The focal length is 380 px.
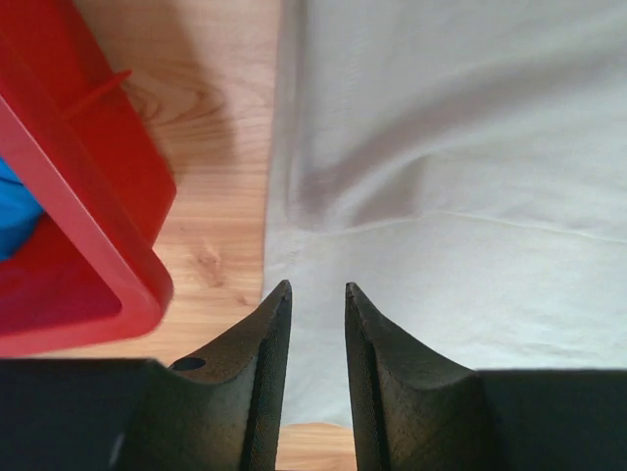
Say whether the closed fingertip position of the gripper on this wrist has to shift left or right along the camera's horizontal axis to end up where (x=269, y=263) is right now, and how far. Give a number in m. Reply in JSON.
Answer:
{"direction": "left", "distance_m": 0.028}

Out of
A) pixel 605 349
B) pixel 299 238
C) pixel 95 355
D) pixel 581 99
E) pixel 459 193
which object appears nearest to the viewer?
pixel 581 99

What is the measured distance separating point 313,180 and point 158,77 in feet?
0.261

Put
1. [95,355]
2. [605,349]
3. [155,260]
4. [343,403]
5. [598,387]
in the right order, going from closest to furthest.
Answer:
[598,387] → [155,260] → [605,349] → [95,355] → [343,403]

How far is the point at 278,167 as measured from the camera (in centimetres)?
18.1

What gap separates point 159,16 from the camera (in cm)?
14.3

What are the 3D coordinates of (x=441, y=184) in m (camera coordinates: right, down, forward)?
(0.058, -0.026, 0.183)

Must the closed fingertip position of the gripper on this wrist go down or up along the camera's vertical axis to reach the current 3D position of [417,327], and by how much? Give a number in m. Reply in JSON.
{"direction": "down", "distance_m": 0.037}

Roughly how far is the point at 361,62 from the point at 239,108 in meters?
0.054

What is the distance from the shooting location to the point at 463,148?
0.172 m

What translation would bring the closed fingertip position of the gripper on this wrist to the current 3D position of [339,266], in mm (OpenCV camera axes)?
(12, -4, 69)

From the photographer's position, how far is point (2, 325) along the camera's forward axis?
146 millimetres

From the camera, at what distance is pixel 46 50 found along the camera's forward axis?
4.49 inches

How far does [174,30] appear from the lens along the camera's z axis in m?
0.146

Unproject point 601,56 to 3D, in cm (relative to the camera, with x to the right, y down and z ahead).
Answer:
(10.9, -7.0, 14.6)

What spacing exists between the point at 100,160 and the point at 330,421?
11.28 inches

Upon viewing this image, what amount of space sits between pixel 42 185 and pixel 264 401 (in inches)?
3.19

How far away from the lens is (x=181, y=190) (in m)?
0.191

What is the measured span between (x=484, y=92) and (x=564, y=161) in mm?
53

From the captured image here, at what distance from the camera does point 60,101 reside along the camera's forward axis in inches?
4.45

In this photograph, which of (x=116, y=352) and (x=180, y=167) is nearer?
(x=180, y=167)

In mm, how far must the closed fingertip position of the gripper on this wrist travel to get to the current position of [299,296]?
88

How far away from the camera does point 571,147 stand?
169 mm

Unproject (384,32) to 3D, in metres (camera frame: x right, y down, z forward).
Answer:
(0.024, -0.078, 0.144)

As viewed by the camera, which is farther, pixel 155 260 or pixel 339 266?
pixel 339 266

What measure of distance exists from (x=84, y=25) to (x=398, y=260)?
17.6 centimetres

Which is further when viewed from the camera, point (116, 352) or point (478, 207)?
point (116, 352)
